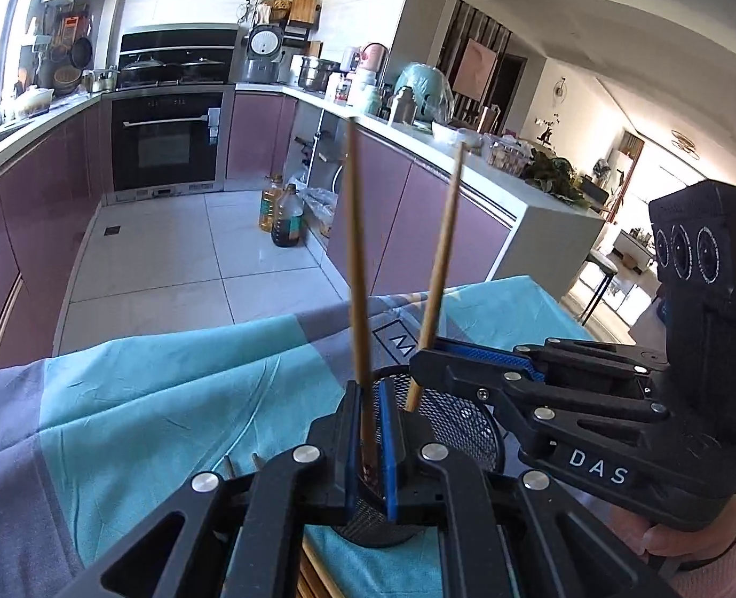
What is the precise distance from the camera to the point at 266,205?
1.685 meters

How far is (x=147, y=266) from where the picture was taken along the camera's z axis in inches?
52.22

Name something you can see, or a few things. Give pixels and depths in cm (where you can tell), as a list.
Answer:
- black mesh holder [463, 428]
- pink sleeve [711, 575]
- upright wooden chopstick [356, 254]: 13.1 cm

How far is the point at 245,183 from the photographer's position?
2128 mm

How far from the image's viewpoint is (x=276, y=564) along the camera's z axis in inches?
1.66

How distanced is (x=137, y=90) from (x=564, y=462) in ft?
7.576

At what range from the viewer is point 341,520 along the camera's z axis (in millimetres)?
63

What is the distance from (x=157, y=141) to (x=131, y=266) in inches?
35.96

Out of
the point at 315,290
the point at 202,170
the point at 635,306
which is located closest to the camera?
the point at 315,290

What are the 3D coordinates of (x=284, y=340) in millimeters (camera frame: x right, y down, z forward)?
(-72, 36, 277)

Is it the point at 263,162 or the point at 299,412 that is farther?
the point at 263,162

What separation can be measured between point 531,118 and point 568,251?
3.733m

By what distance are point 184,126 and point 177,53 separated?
0.596m

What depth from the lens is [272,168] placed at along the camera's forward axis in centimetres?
214.6

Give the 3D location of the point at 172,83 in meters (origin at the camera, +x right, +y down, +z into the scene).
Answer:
(-1.206, -1.348, 1.440)

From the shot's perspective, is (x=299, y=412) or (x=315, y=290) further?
(x=315, y=290)

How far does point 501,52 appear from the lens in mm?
2834

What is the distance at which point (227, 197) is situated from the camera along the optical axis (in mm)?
2041
